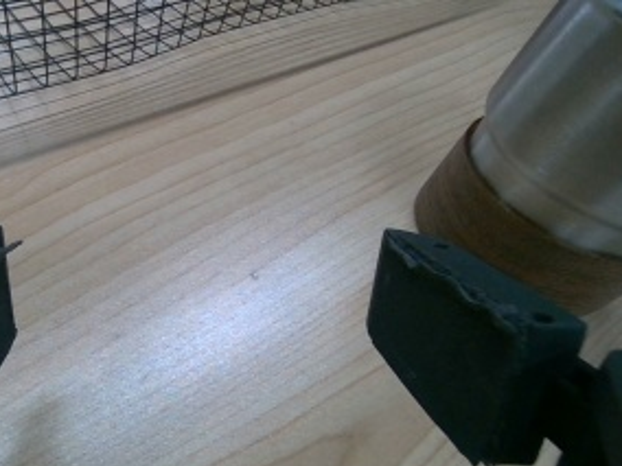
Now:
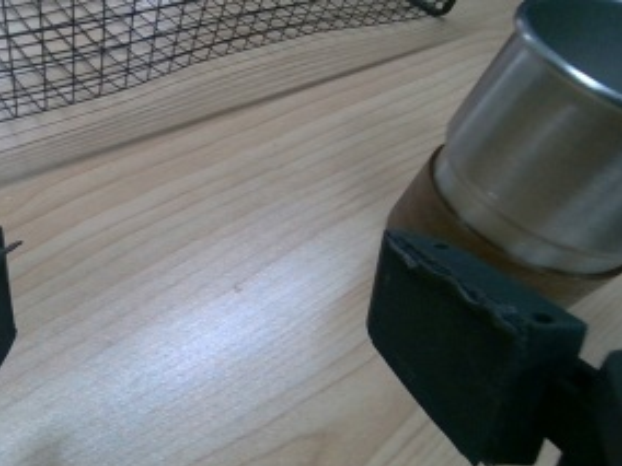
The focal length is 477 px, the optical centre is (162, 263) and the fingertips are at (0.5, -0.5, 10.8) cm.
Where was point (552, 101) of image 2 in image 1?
[620, 59]
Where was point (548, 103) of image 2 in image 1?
[616, 62]
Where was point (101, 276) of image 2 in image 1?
[107, 263]
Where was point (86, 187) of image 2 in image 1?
[91, 167]
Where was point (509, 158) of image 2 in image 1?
[564, 128]
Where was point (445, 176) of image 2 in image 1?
[485, 151]
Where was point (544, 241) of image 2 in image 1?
[598, 222]
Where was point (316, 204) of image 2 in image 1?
[338, 185]
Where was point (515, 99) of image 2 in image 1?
[575, 60]
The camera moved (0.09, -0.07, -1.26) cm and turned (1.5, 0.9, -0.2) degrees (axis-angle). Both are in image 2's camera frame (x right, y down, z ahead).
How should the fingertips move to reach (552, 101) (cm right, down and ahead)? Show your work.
Same point in image 1: (620, 59)
Lens distortion: small
With the camera's turn undone = (620, 59) rotated by (-1.5, -0.9, 0.2) degrees = (602, 78)
Shift in x = 602 − 552 = 50 px
Pixels from centre = 602 − 162 = 440 px
Depth = (focal length × move right − pixels from centre × move ahead) / shift = (477 × 0.09 − 440 × (-1.26)) / 50 = (42.93 − (-554.4)) / 50 = 597.33 / 50 = 11.9 cm
Right of the camera ≈ 9.9 cm
Down from the camera ≈ -4.1 cm
Offset = (right, down, depth) − fingertips = (9.9, -4.1, 11.9) − (0.5, -0.5, 10.8) = (9.4, -3.6, 1.1) cm
Between the fingers? no
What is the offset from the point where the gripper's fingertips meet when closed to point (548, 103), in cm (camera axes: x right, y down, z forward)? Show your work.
Same point in image 1: (616, 62)
Lens distortion: small
With the camera's turn undone = (616, 62) rotated by (-1.5, -0.9, 0.2) degrees = (598, 81)
Shift in x = 598 − 548 = 50 px
Pixels from centre = 598 − 162 = 436 px
Depth = (focal length × move right − pixels from centre × move ahead) / shift = (477 × 0.09 − 436 × (-1.26)) / 50 = (42.93 − (-549.36)) / 50 = 592.29 / 50 = 11.8 cm
Right of the camera ≈ 9.7 cm
Down from the camera ≈ -4.0 cm
Offset = (right, down, depth) − fingertips = (9.7, -4.0, 11.8) − (0.5, -0.5, 10.8) = (9.2, -3.5, 1.0) cm
Between the fingers? no
